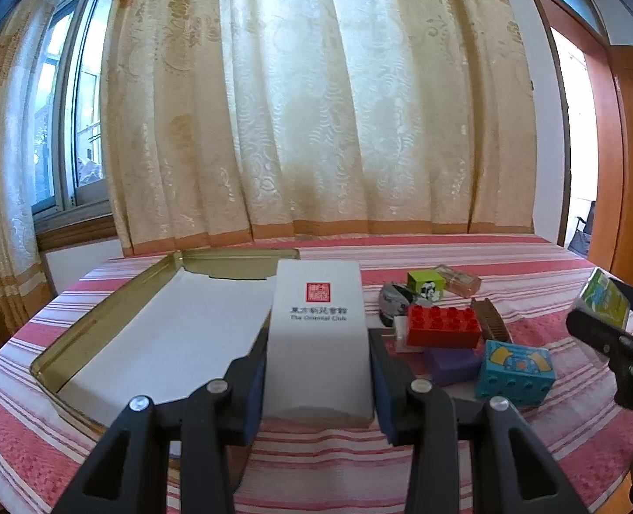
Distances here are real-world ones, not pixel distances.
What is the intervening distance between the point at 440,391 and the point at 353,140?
492 mm

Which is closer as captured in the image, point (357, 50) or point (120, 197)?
point (357, 50)

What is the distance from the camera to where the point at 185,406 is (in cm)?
6.4

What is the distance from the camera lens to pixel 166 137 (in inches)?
17.36

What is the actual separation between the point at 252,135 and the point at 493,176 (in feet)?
1.79

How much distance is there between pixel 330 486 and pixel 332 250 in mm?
416

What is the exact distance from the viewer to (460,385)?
0.565 ft

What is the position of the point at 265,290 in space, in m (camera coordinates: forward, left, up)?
(0.337, 0.066, -0.043)

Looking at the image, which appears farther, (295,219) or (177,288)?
(295,219)

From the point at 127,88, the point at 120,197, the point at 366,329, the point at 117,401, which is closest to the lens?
the point at 366,329

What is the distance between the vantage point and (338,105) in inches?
17.56

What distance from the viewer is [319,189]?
20.76 inches

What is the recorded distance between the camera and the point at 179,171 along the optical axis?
1.572 feet

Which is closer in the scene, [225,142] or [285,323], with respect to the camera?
[285,323]

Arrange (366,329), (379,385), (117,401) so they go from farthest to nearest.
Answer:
(117,401) > (366,329) > (379,385)

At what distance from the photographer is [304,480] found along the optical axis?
11.4cm

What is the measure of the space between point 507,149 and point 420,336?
1.923 ft

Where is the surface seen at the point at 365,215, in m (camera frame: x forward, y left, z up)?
(0.553, -0.102, 0.088)

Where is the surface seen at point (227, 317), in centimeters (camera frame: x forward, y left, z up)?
(27.8, 9.8, -6.6)

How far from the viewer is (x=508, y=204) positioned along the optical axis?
1.833ft

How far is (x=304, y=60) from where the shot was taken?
431 mm

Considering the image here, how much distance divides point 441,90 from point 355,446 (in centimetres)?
63.6

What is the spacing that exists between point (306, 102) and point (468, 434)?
54.4 cm
